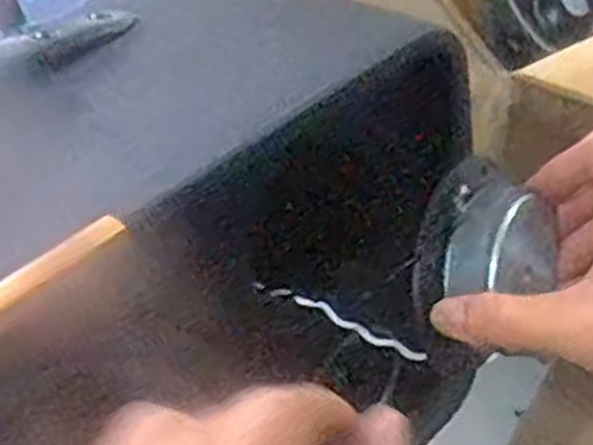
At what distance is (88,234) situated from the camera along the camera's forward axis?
0.900 ft

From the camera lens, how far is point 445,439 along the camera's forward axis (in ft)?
2.671

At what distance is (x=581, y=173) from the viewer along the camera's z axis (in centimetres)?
33.2

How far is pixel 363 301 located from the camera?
372mm

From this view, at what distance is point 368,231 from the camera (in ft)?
1.222

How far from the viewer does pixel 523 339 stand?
299 millimetres

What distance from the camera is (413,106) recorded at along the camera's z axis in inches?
14.38

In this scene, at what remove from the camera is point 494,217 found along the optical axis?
0.331 m
